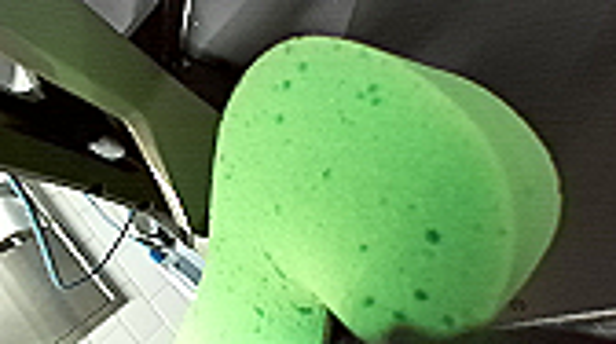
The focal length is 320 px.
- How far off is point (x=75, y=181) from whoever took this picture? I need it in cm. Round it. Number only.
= 16
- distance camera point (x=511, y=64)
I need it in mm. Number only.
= 171
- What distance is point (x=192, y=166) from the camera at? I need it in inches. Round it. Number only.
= 7
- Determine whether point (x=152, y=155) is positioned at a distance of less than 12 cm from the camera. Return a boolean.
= false
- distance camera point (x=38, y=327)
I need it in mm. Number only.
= 775
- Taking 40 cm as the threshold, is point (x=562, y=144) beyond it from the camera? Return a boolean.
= false
